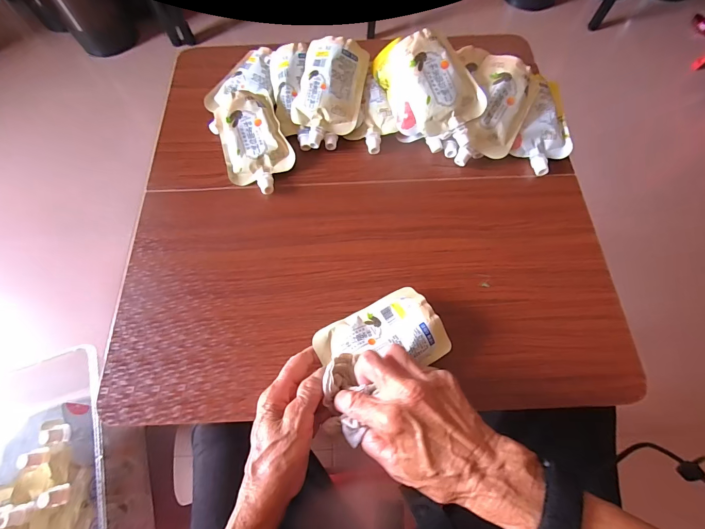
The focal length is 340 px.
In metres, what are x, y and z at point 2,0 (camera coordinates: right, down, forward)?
(-1.491, -1.124, 1.450)

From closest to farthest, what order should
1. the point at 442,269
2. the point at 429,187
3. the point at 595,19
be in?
the point at 442,269, the point at 429,187, the point at 595,19

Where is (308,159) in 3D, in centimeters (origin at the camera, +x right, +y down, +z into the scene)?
(-6.1, -14.6, 47.0)

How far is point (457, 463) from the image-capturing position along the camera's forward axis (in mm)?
238

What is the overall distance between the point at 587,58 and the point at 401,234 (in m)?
1.84

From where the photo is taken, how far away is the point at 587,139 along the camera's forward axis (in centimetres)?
177.7

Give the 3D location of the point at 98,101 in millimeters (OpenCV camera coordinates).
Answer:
(-1187, -763, 1590)

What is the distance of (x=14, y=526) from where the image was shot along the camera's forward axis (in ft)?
1.30

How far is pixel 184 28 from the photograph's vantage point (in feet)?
4.53

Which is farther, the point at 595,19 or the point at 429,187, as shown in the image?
the point at 595,19

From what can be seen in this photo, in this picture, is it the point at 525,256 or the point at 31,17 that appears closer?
the point at 525,256

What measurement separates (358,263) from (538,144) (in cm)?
30.2

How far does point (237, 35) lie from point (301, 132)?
1486mm

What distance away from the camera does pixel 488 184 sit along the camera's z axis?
45.7cm

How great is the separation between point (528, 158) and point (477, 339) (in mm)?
262

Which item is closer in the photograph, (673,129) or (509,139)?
(509,139)

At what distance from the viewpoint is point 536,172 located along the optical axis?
0.45 m

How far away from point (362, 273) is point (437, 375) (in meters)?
0.16

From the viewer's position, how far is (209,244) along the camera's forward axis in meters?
0.44

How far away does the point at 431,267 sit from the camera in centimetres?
40.6

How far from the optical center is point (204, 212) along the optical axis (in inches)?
17.76

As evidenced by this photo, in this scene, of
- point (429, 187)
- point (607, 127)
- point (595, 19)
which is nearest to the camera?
point (429, 187)
